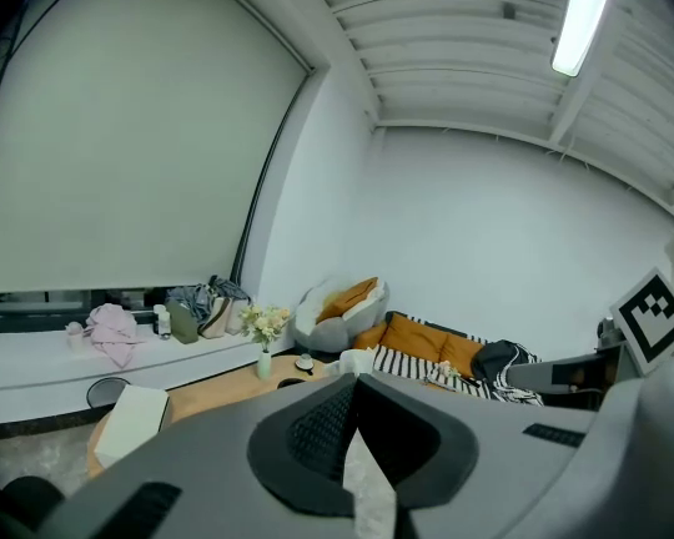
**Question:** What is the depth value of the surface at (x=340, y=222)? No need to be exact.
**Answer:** 1.8 m

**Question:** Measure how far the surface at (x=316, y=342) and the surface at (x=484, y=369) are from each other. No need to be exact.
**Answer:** 1.2 m

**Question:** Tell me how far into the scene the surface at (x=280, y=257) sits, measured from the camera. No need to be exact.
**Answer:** 1.3 m

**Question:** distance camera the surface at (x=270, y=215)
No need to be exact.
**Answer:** 1.2 m

